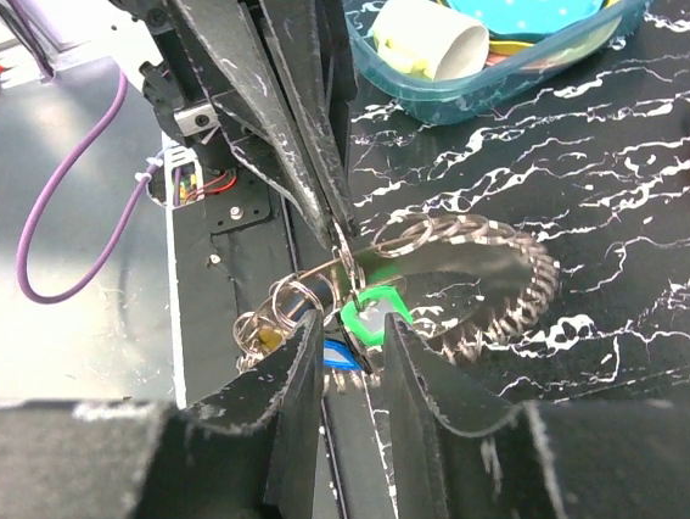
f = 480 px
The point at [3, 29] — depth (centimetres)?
76.0 centimetres
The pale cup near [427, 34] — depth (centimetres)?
46.8 centimetres
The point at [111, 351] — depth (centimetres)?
47.5 centimetres
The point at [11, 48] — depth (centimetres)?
73.4 centimetres
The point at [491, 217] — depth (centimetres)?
45.9 centimetres
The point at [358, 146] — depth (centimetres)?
52.6 centimetres
